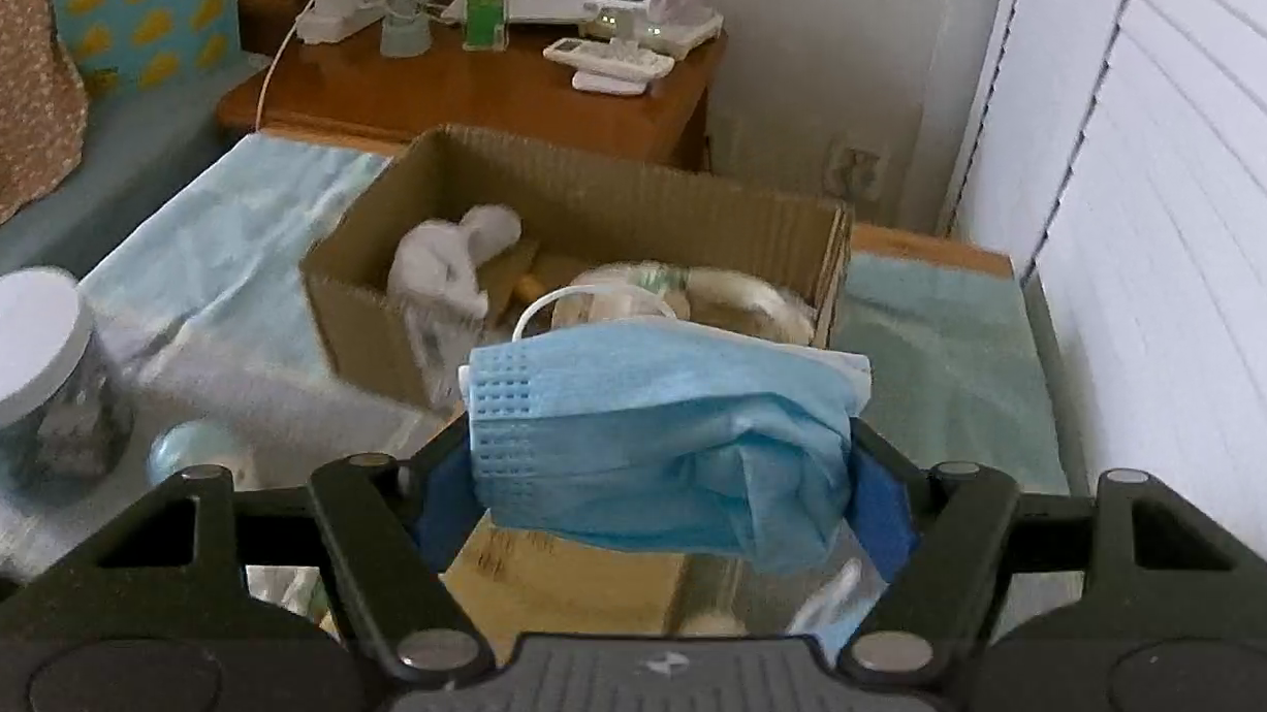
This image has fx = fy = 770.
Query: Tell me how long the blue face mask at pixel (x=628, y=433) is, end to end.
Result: approx. 0.060 m
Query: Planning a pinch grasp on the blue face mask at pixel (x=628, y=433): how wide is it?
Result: approx. 0.038 m
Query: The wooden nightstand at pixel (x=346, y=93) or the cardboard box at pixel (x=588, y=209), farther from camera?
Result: the wooden nightstand
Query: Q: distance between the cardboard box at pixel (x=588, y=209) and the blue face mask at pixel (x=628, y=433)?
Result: approx. 0.300 m
